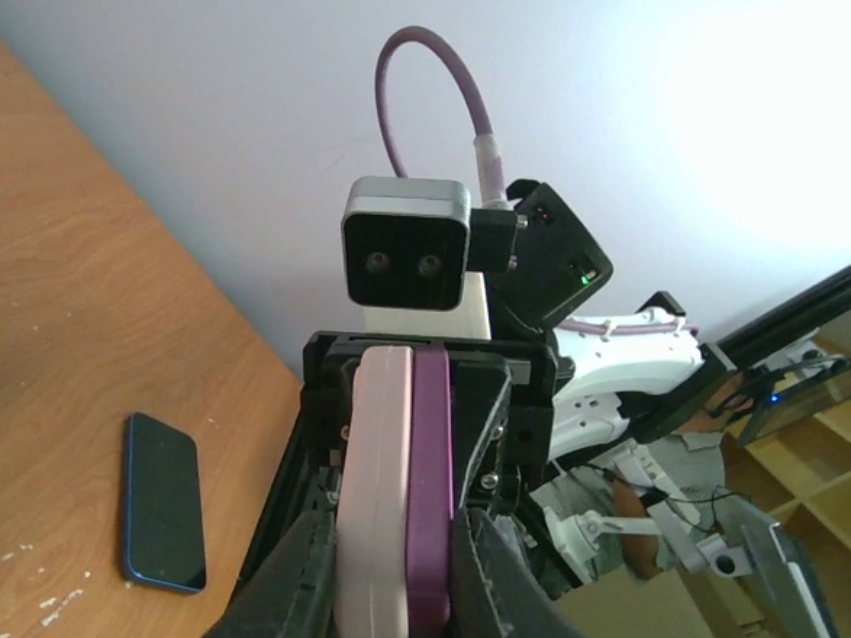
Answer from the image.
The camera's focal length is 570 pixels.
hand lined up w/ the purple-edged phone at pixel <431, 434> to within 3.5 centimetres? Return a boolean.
True
